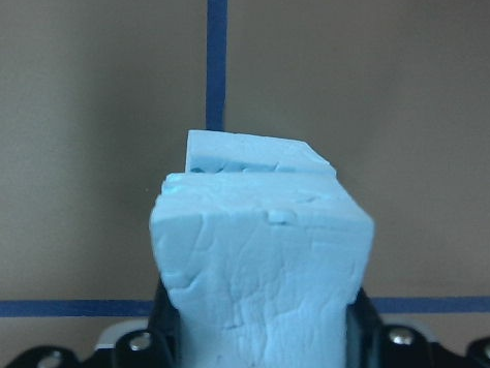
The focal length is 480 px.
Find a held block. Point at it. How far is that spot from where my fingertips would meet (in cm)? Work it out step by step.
Where the fingertips would meet: at (254, 293), depth ≈ 16.0 cm
Held block: at (262, 269), depth ≈ 14.4 cm
Ahead = object depth - fingertip depth = 14.4 - 16.0 = -1.6 cm
Right of the fingertips ≈ 0.1 cm
Down from the fingertips ≈ -1.3 cm
Straight-line distance = √(ahead² + right² + down²) = √((-1.6)² + 0.1² + (-1.3)²) = 2.1 cm
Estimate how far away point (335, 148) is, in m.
0.250
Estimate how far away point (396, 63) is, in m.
0.243
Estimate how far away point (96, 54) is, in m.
0.239
